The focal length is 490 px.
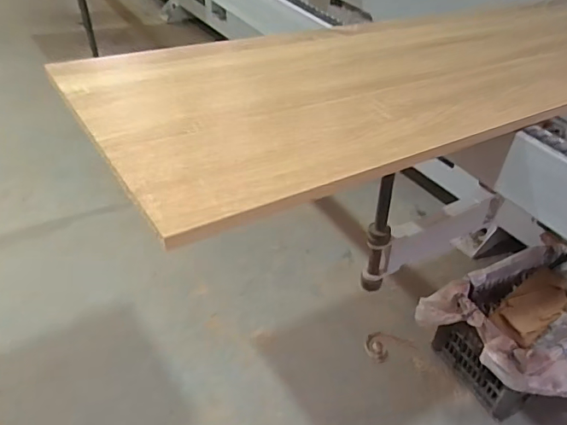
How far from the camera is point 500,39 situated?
2.629 ft

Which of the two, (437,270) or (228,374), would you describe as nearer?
(228,374)

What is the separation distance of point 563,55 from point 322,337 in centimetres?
96.3

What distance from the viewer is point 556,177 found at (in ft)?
1.736

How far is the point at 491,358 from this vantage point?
1.082 metres

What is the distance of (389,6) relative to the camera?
5.306 feet

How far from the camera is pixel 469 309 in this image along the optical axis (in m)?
1.148

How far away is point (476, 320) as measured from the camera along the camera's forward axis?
1129 mm

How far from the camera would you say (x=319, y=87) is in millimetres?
596

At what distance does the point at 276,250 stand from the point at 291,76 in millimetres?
1053

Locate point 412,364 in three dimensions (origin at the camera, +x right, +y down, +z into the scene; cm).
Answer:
(36.3, 43.3, 131.5)

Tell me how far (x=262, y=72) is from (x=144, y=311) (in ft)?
3.278

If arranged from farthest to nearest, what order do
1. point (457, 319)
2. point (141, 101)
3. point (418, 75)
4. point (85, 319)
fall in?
point (85, 319), point (457, 319), point (418, 75), point (141, 101)

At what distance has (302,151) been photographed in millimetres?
484

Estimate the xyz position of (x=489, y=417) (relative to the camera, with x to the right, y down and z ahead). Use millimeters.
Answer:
(527, 528, 1152)

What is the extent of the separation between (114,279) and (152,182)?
3.719 ft

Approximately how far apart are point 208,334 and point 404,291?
606 mm

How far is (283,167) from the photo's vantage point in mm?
461

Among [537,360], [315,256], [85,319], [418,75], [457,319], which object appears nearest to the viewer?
[418,75]

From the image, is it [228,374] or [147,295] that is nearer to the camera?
[228,374]

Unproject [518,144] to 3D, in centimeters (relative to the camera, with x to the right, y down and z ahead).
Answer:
(28.3, -8.3, 55.8)

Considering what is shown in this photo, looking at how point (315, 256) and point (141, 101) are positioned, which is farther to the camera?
point (315, 256)

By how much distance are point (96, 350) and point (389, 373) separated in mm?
792
